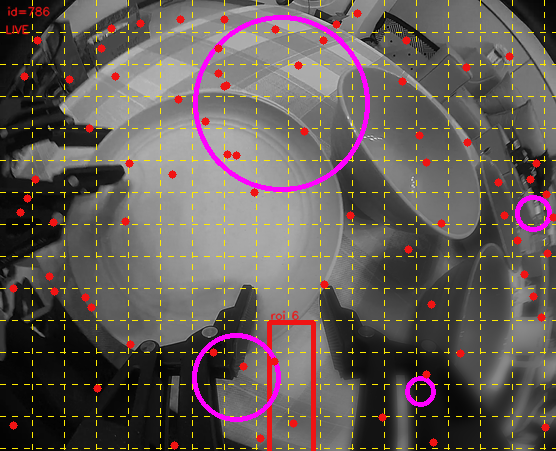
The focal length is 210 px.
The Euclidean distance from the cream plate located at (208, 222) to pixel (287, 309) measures 8.0 cm.
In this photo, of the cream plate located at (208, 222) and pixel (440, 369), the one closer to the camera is pixel (440, 369).
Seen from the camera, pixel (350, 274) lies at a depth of 17.9 cm.
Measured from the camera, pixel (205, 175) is 14.7 cm away.
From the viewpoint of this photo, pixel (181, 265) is 13.3 cm away.
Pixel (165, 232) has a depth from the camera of 13.5 cm.
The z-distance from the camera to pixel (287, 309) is 12.0 cm.
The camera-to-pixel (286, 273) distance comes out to 13.5 cm.
